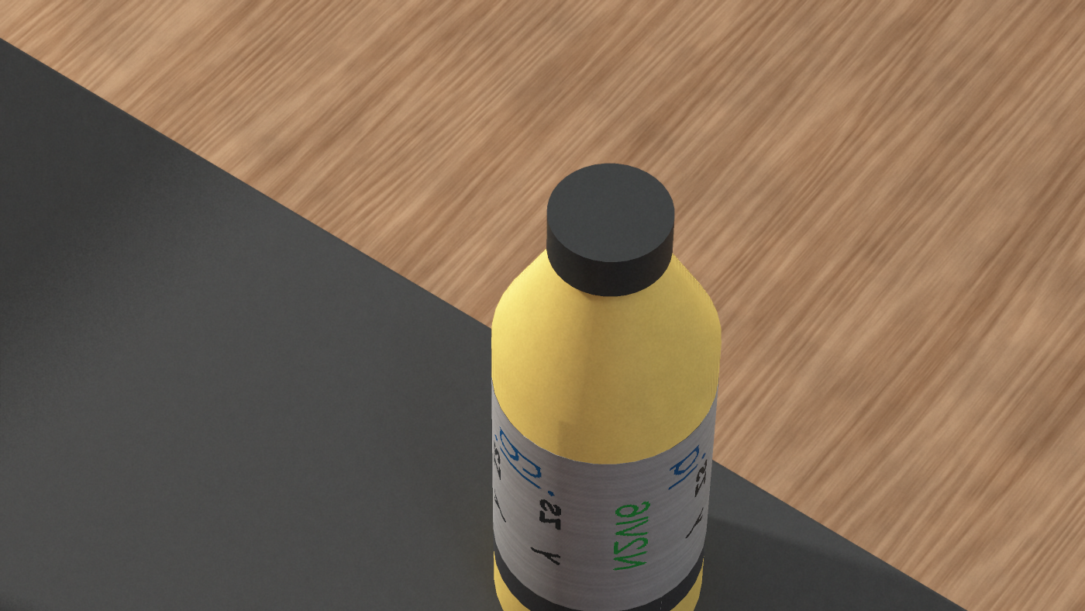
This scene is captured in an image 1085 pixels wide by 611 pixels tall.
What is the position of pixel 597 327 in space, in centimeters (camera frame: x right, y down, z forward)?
(1.3, 0.5, 76.1)

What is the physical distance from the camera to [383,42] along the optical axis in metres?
2.25

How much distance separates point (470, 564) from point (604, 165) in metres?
0.16

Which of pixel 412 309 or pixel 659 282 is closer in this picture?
pixel 659 282

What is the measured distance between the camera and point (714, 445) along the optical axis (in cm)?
204.0

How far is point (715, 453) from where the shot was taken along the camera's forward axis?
2.04 meters

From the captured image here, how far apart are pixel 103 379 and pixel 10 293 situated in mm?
43

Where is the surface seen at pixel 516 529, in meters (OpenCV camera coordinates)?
(-0.007, 0.057, 0.826)

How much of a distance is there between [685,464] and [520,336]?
0.187 feet

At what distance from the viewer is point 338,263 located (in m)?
0.94

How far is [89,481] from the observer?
0.89 metres

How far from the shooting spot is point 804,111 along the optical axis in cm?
221.3

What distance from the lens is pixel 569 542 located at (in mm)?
814

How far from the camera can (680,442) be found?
0.79 meters

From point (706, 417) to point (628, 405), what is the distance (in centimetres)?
3.1

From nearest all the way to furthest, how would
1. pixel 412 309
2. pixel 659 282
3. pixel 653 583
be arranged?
pixel 659 282
pixel 653 583
pixel 412 309

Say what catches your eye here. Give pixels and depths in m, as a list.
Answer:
- bottle (603, 407): 0.770 m

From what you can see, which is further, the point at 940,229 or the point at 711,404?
the point at 940,229
